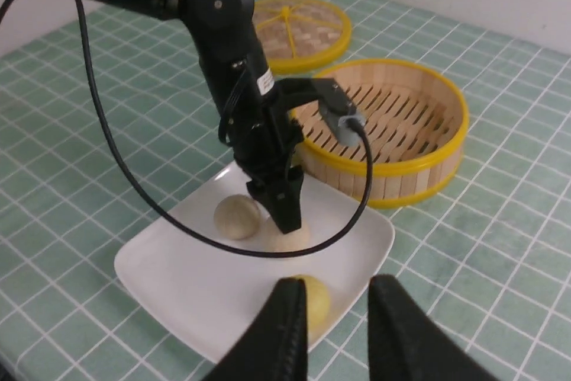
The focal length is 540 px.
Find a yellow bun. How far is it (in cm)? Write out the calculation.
Pixel: (317, 301)
Opposite edges: (308, 275), (322, 323)
Apparent size = sqrt((322 - 308)^2 + (323 - 275)^2) = 50 px
Real size: about 4.9 cm
Depth = focal length * real size / apparent size = 540 * 4.9 / 50 = 52.9 cm
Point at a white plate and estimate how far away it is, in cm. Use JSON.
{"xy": [190, 274], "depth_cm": 58.4}
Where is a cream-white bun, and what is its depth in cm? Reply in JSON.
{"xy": [296, 240], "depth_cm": 58.2}
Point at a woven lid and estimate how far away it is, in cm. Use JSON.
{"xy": [296, 31], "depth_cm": 92.1}
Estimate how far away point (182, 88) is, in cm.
87.1
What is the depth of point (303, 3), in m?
0.99
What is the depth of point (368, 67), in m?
0.76
